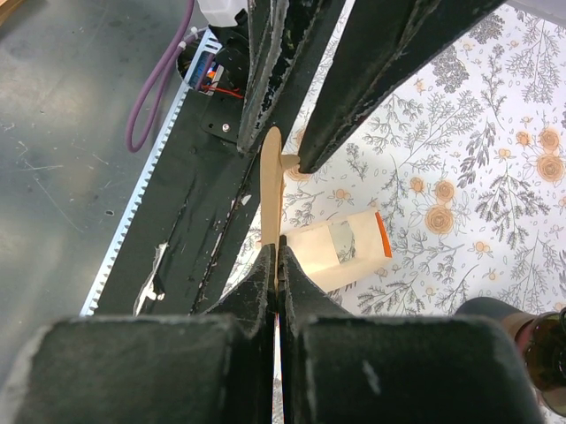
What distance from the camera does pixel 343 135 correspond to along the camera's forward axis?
0.356 feet

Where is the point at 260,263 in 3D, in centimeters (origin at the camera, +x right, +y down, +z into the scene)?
(-0.7, 1.7, 12.0)

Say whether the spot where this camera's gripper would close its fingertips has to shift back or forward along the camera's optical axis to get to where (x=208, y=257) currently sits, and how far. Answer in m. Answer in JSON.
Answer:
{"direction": "forward", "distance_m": 0.295}

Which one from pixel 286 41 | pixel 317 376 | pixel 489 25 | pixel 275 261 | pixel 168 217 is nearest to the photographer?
pixel 317 376

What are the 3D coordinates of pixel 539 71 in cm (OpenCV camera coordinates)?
(37.8, -20.7, 50.2)

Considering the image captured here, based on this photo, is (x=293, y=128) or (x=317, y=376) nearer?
(x=317, y=376)

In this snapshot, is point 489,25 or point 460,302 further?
point 489,25

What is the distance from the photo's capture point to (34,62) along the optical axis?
0.464 m

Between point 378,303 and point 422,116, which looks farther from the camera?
point 422,116

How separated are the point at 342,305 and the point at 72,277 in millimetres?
343

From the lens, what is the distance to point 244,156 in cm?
46.2

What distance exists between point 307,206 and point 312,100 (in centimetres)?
14.9

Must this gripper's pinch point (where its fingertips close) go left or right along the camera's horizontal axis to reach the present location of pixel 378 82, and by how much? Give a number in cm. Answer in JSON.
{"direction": "right", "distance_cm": 2.8}

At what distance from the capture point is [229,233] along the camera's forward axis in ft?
1.489

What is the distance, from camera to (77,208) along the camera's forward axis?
1.449ft

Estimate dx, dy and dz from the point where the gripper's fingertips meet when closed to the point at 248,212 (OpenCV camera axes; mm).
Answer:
(-42, -19, 310)

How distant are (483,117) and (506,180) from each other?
0.095 m

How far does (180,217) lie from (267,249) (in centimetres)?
33.5

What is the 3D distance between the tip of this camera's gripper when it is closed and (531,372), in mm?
313

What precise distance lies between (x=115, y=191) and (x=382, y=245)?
33.9 cm

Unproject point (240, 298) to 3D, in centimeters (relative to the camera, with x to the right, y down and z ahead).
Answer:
(-1.1, 2.2, 9.0)

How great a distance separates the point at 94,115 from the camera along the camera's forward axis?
18.02 inches

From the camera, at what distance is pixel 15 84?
459mm

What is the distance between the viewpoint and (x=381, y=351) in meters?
0.032

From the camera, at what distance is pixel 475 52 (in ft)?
1.643

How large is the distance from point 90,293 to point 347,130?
43.3 centimetres

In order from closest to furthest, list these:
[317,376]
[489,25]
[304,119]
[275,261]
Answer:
[317,376]
[275,261]
[304,119]
[489,25]
